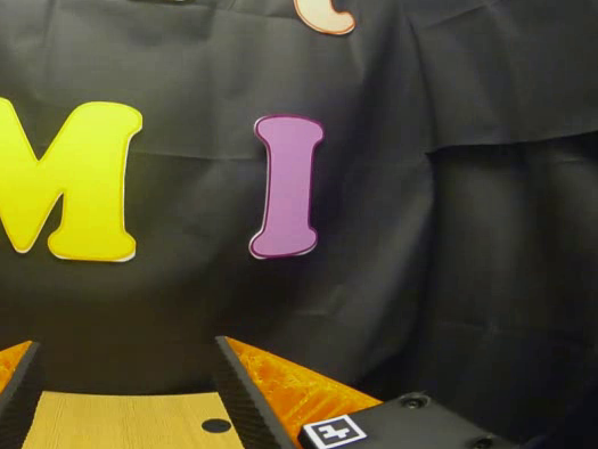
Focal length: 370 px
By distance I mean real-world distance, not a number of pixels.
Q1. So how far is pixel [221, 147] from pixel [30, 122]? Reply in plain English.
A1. Around 34.8 centimetres.

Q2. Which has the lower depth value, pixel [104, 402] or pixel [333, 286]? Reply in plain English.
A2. I'd say pixel [104, 402].

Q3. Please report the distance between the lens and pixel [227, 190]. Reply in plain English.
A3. Close to 64.2 centimetres.

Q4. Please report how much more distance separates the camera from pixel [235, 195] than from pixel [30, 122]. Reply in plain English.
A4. It's 19.1 centimetres deeper.

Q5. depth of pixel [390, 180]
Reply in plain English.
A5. The depth is 84.3 centimetres.

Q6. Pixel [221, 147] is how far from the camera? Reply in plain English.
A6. Somewhere near 63.4 centimetres.

